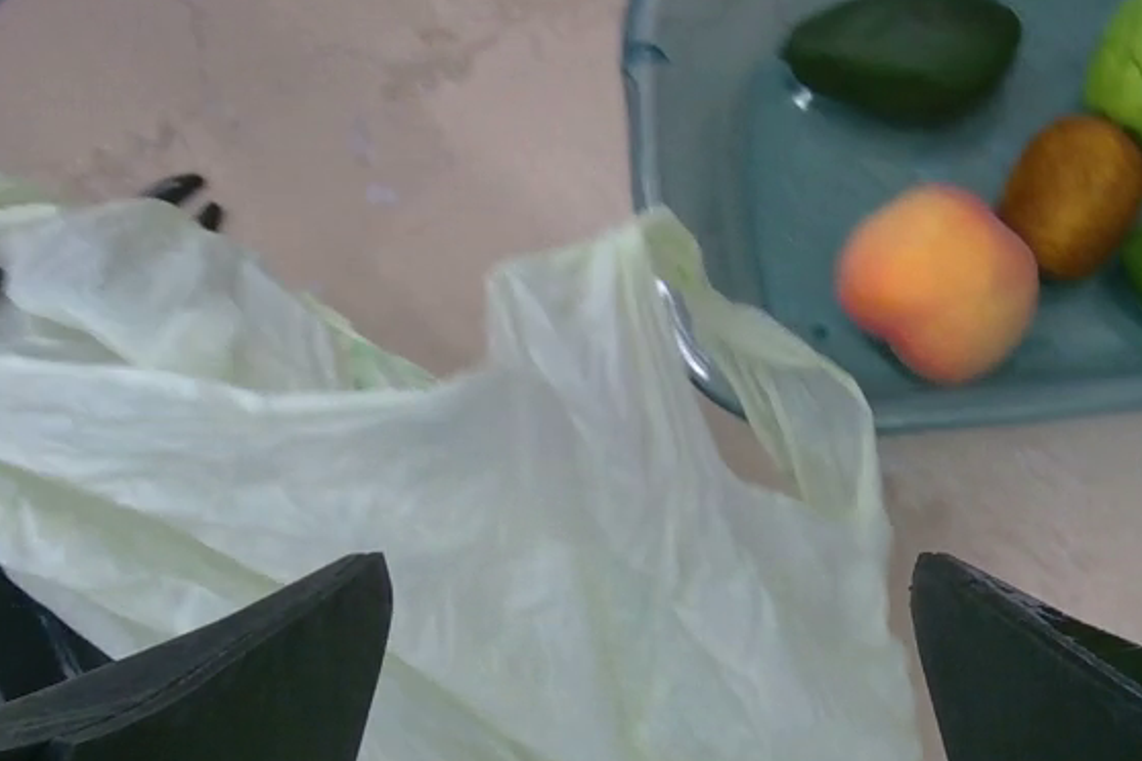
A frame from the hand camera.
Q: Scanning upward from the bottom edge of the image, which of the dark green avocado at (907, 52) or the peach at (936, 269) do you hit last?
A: the dark green avocado
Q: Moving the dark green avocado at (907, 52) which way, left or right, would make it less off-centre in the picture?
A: left
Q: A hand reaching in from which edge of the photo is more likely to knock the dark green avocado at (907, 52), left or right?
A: right
